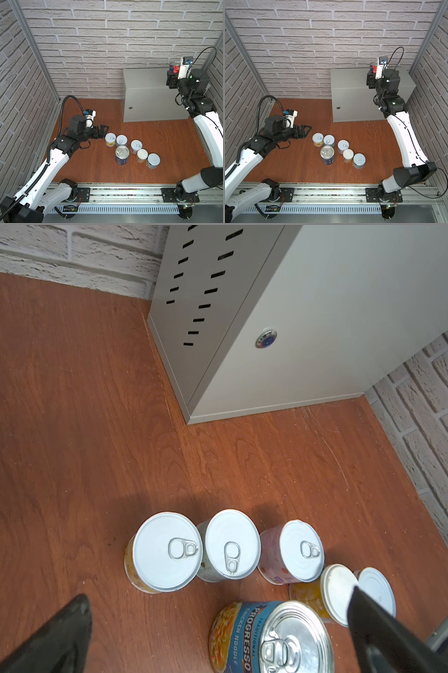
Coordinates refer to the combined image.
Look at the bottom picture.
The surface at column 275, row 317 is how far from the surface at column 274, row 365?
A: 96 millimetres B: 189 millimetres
A
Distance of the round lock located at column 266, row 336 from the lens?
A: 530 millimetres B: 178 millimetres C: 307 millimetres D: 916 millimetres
C
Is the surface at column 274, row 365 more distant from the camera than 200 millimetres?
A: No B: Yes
B
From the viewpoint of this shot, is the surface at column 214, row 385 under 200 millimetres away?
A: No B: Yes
A
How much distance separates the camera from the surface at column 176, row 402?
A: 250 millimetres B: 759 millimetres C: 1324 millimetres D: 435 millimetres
D
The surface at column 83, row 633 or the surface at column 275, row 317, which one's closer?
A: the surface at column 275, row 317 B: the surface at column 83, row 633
B
